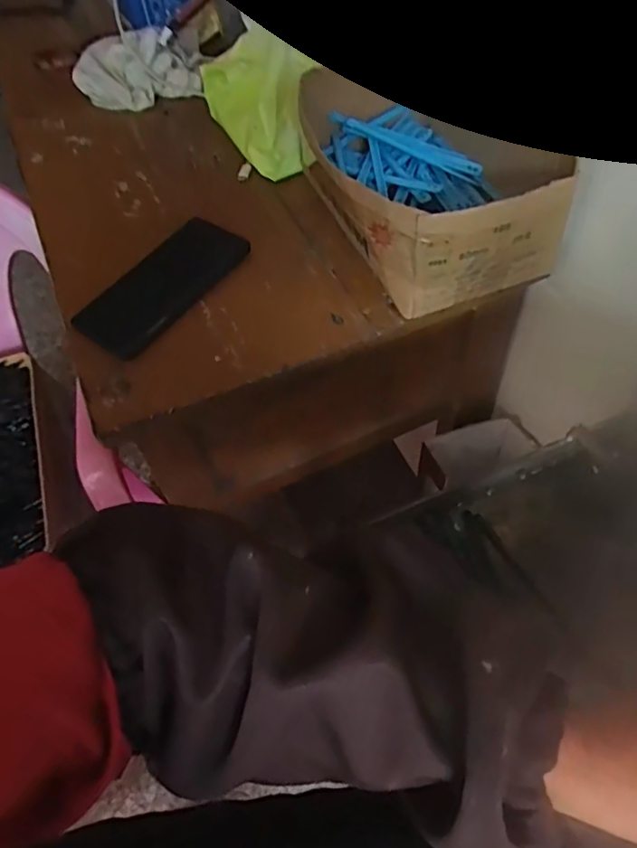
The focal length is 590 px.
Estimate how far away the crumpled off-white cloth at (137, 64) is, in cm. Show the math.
Endpoints: (77, 88), (193, 60)
Physical span ~ 14.3 cm
Span in pixels = sqrt((193 - 77)**2 + (88 - 60)**2) = 119 px
Distance from the camera = focal length * physical span / span in pixels = 590 * 14.3 / 119 = 70.9 cm
